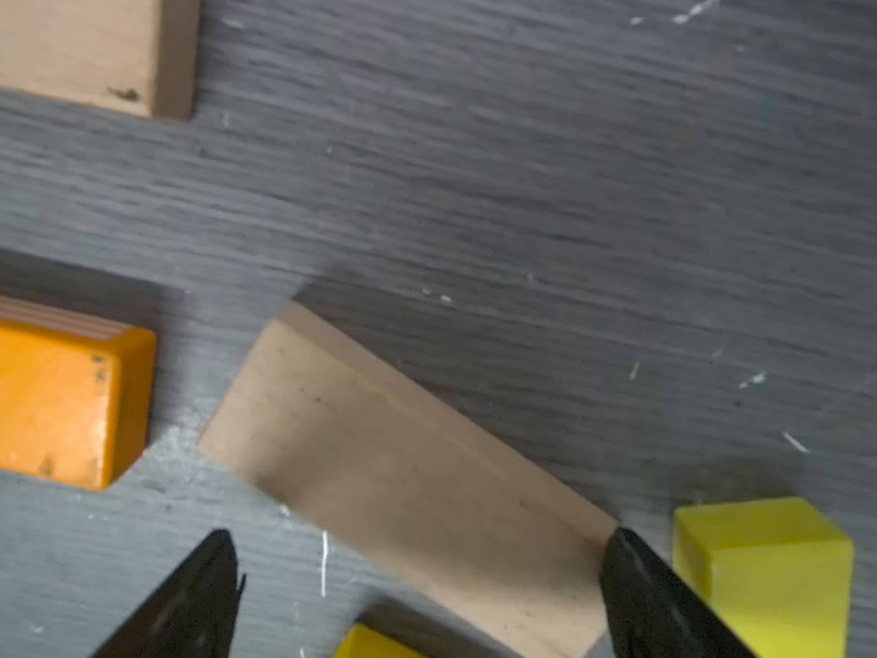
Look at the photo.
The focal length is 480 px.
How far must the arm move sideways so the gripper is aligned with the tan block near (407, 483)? My estimate is 6 mm to the left.
